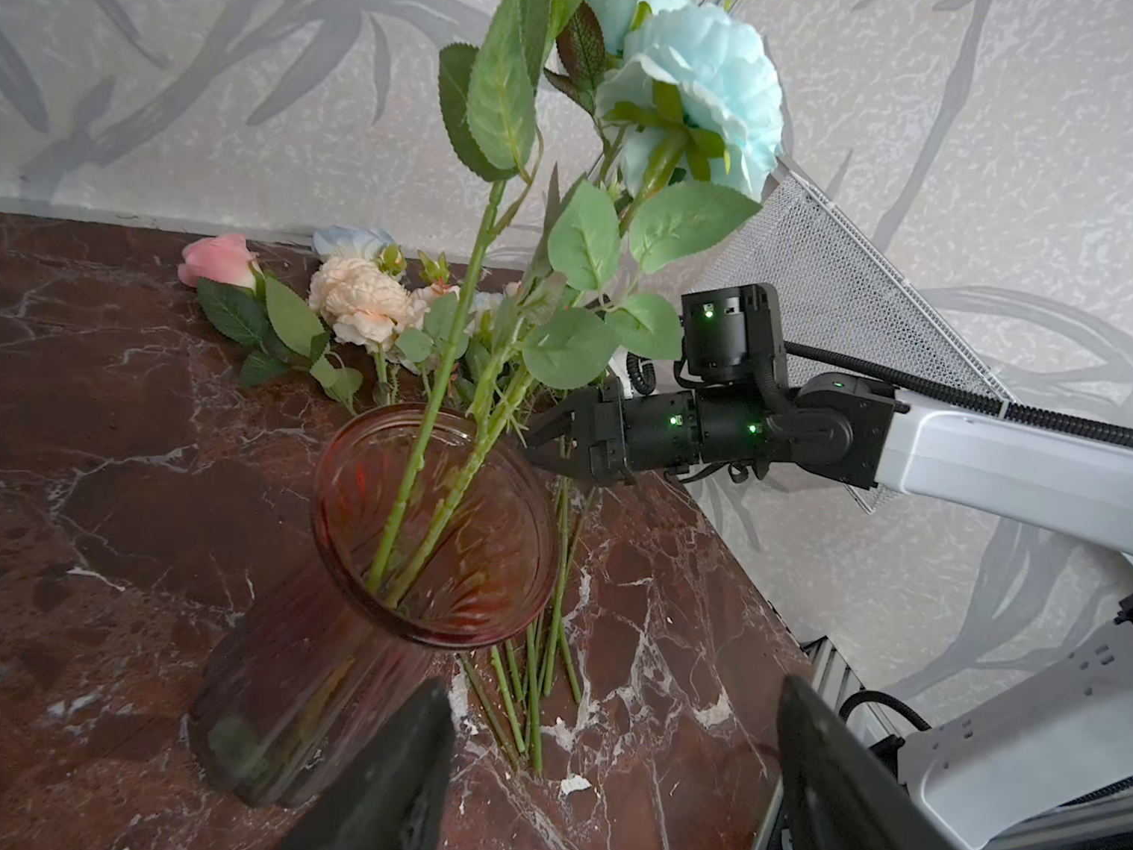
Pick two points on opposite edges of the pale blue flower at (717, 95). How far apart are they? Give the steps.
Physical size ≈ 6.7 cm
Edges: (625, 41), (781, 132)
Size in pixels = √((781 - 625)² + (132 - 41)²) = 181 px
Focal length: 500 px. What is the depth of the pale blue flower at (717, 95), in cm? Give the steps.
Depth = focal length · physical size / size in pixels = 500 · 6.7 / 181 = 18.5 cm
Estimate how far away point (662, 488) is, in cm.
71.0
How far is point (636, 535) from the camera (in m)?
0.611
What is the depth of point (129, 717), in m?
0.260
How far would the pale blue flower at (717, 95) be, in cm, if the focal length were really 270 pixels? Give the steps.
Depth = focal length · physical size / size in pixels = 270 · 6.7 / 181 = 10.0 cm
